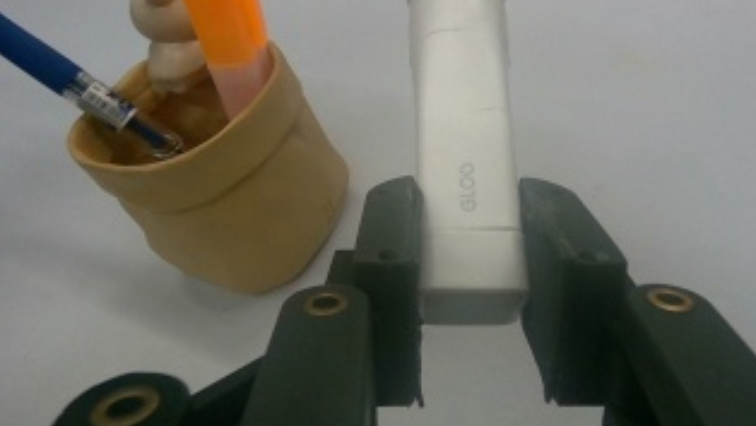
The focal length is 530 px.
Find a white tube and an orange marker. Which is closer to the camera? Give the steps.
White tube: pixel (470, 261), depth ~ 8.1 cm
Orange marker: pixel (244, 58), depth ~ 16.5 cm
Comparison: 8.1 < 16.5
Closer: white tube
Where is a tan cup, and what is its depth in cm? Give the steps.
Pixel: (234, 208)
Edges: (144, 232), (303, 95)
Size in the image = sqrt((303 - 144)**2 + (232 - 95)**2) = 210 px
Real size ~ 7.5 cm
Distance from the camera = focal length * real size / size in the image = 530 * 7.5 / 210 = 18.9 cm
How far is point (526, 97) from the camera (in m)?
0.272
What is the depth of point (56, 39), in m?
0.397
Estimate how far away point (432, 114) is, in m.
0.096
